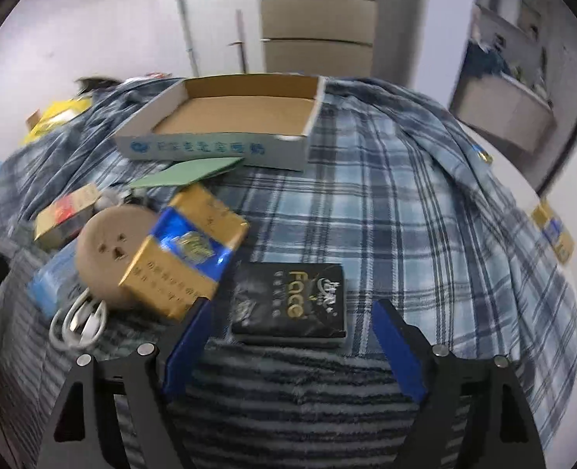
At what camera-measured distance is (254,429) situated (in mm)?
76

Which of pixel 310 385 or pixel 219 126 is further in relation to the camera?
pixel 219 126

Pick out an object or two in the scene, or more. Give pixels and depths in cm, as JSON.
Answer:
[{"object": "empty cardboard tray", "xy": [229, 148], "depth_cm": 21.1}]

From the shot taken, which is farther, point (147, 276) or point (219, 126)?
point (219, 126)

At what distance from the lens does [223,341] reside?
0.125m

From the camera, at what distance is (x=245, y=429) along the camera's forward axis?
0.247ft

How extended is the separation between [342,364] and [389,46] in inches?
67.17

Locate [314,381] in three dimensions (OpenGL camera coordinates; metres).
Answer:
(0.012, -0.067, -0.095)

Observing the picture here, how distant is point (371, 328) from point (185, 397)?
0.113 m

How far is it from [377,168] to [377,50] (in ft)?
4.953

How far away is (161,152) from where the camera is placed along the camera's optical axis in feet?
0.746

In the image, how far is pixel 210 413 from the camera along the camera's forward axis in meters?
0.077

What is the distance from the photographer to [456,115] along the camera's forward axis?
104.0 centimetres

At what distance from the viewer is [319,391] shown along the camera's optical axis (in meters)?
0.091

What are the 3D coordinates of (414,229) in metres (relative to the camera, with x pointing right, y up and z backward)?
(0.105, 0.004, -0.181)

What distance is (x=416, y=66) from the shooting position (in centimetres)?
86.0

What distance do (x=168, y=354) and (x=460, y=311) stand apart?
0.177 metres

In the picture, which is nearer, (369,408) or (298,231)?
(369,408)
